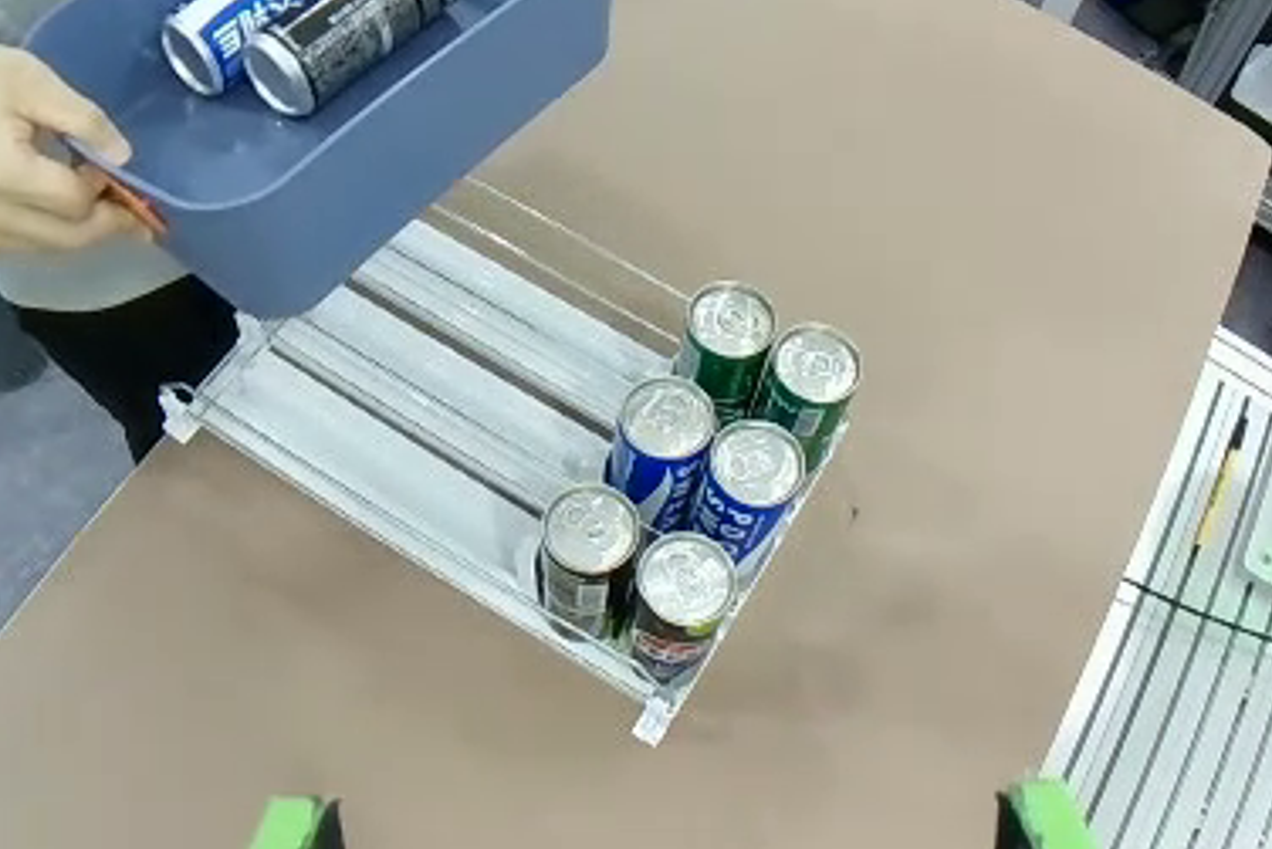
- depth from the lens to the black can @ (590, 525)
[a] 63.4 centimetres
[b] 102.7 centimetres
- a
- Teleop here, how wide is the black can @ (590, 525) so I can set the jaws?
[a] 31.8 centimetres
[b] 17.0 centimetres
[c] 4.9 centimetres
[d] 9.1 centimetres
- c
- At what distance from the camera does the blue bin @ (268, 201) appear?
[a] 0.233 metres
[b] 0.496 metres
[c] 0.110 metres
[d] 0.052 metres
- b
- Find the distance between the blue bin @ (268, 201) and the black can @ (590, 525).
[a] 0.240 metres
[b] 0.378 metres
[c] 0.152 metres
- a
